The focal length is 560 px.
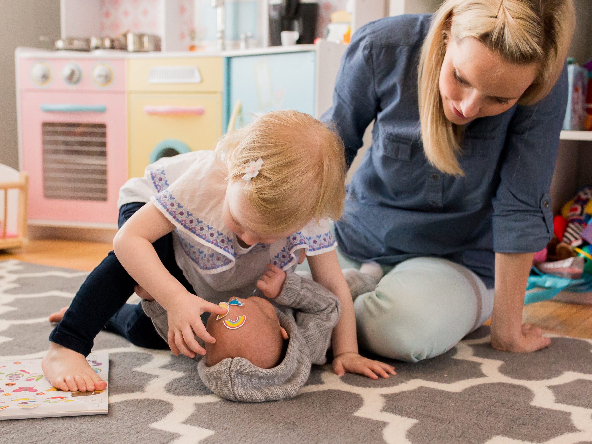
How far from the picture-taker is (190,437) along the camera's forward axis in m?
0.69

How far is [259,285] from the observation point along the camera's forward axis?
894 mm

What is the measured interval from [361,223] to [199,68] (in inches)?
47.0

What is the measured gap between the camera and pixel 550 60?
32.5 inches

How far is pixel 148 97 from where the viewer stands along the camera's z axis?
2.19 m

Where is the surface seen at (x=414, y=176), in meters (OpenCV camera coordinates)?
(0.24, -0.09, 1.11)

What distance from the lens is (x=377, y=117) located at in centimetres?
114

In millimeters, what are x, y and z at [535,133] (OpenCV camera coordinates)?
(426, -158, 998)

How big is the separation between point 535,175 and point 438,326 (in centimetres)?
32

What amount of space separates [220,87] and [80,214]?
2.60 feet

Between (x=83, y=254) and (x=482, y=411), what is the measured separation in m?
1.64

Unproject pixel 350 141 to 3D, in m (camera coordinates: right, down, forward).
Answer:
(0.11, -0.16, 1.15)

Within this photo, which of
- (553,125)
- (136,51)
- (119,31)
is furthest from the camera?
(119,31)

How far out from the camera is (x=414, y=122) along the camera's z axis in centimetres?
107

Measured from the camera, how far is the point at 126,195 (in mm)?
990

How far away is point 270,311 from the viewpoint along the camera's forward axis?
874mm

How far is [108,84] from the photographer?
2236mm

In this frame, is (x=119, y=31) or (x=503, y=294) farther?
(x=119, y=31)

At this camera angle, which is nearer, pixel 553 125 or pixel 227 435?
pixel 227 435

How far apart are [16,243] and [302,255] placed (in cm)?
143

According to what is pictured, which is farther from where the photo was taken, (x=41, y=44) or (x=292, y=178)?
(x=41, y=44)

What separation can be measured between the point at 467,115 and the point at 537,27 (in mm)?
155

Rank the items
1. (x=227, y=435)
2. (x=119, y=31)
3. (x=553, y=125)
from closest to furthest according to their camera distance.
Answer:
(x=227, y=435) < (x=553, y=125) < (x=119, y=31)
